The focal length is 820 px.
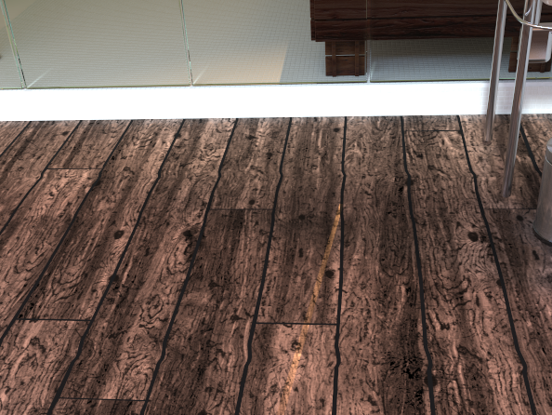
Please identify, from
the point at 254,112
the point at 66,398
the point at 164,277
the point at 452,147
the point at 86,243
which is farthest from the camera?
the point at 254,112

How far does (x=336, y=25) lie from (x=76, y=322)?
1531 mm

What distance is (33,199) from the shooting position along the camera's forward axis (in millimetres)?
2737

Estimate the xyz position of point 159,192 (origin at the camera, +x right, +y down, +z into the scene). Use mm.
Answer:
(-390, -51, 2742)

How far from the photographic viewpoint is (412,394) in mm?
1846

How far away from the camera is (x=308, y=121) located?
3.20 meters

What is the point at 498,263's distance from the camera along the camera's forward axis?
2.28m

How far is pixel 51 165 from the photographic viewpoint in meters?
2.97

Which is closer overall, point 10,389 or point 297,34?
point 10,389

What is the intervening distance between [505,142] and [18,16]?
1874mm

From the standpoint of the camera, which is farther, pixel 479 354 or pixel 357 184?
pixel 357 184

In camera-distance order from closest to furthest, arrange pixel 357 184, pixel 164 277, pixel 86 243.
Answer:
pixel 164 277 → pixel 86 243 → pixel 357 184

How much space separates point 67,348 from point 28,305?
24 cm

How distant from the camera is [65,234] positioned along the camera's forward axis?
252 centimetres

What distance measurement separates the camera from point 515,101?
92.3 inches

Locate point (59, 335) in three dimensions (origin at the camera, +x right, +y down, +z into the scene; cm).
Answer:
(-55, 33, 209)

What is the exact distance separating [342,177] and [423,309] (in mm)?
766

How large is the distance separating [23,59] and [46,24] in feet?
0.61

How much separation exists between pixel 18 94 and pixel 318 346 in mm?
1890

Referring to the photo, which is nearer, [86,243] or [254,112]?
[86,243]

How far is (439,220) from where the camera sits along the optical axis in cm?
249

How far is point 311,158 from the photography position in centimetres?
291

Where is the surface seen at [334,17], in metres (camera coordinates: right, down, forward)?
(0.21, -0.70, 3.04)
